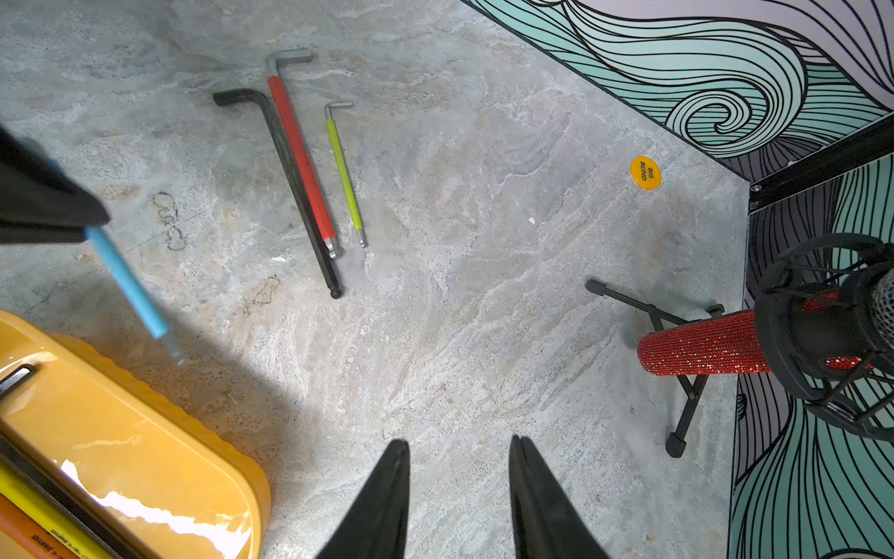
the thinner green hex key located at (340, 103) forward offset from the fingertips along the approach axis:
326 millimeters
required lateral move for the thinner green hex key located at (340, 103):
left
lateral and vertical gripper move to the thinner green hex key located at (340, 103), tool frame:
left: 127 millimeters and up: 93 millimeters
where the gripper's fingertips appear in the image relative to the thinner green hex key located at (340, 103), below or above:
below
